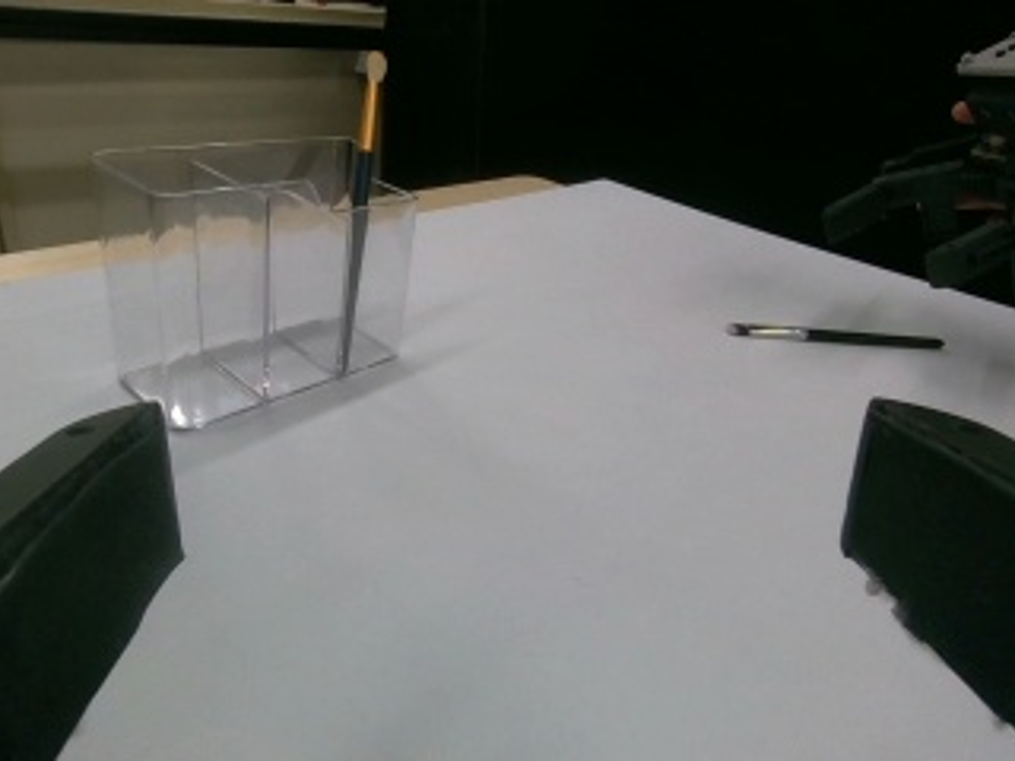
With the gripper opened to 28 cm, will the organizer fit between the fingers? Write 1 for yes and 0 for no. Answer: 1
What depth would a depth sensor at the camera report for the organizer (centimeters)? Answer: 26.2
